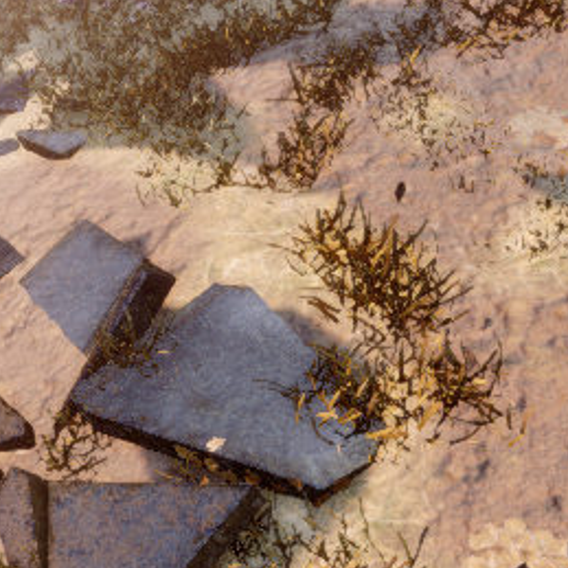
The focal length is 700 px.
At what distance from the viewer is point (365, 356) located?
18.3 ft

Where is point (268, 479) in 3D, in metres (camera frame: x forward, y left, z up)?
(4.89, 0.13, -1.38)

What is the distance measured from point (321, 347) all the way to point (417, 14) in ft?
17.4

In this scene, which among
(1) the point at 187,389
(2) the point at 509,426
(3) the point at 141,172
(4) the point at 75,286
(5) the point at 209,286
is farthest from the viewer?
(3) the point at 141,172

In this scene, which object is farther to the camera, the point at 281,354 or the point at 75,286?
the point at 75,286

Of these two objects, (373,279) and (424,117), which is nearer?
(373,279)

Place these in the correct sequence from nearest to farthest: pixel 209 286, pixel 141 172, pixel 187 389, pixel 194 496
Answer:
pixel 194 496, pixel 187 389, pixel 209 286, pixel 141 172

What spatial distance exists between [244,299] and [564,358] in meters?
2.58

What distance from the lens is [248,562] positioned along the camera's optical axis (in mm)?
4627

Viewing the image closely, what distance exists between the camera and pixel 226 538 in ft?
14.2

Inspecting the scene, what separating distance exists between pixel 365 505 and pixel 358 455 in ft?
1.16

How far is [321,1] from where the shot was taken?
30.9 feet

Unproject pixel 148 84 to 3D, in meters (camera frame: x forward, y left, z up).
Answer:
(9.83, 1.95, 2.77)

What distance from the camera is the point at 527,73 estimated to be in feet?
26.2

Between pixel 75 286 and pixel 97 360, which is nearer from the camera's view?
pixel 97 360

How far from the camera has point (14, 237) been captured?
8.18 m

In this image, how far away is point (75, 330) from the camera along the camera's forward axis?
670cm

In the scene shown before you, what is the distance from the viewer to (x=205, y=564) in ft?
14.0

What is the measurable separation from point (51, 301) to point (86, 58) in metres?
5.56

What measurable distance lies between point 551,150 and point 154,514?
4.84m

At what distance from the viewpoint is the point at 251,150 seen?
7965mm

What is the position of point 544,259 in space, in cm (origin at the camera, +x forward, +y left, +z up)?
(580, -195, 16)

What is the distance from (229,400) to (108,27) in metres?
8.52
